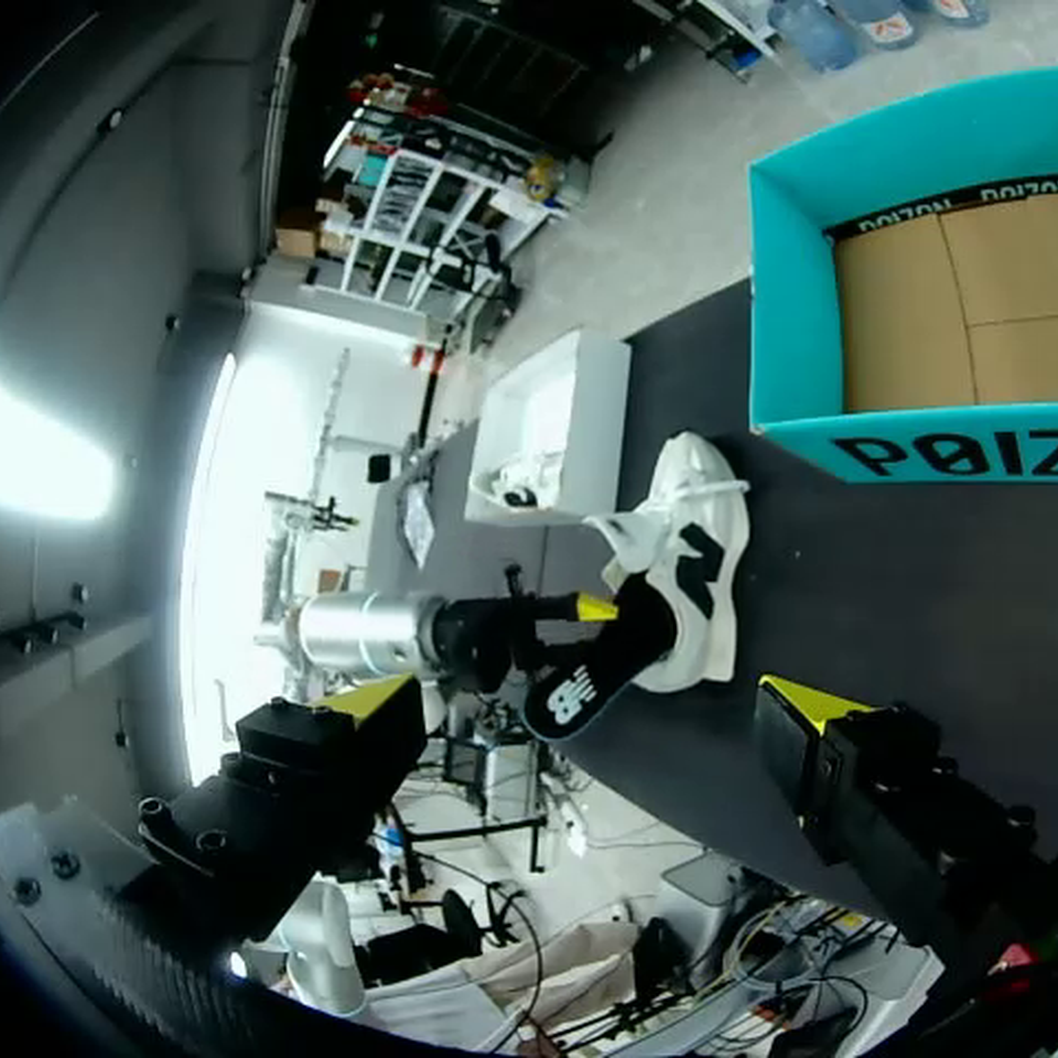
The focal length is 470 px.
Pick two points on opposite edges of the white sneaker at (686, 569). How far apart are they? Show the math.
True size ≈ 24.5 cm
Opposite edges: (656, 469), (721, 679)
Size in the image = √((721 − 656)² + (679 − 469)²) = 220 px
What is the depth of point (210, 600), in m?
3.50
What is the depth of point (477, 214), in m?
3.78
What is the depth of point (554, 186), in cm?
277.9
